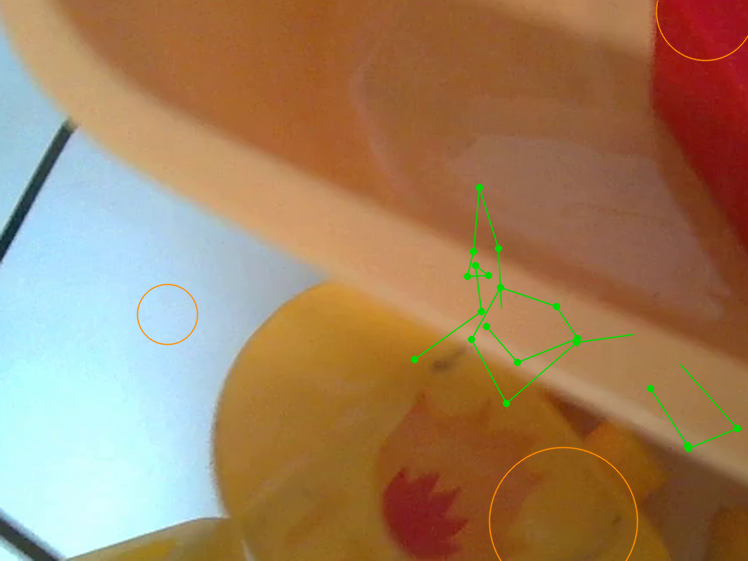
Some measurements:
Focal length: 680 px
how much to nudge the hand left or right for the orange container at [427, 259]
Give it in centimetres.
Left 0.4 cm.
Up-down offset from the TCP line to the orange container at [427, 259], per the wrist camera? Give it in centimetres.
Up 5.5 cm.
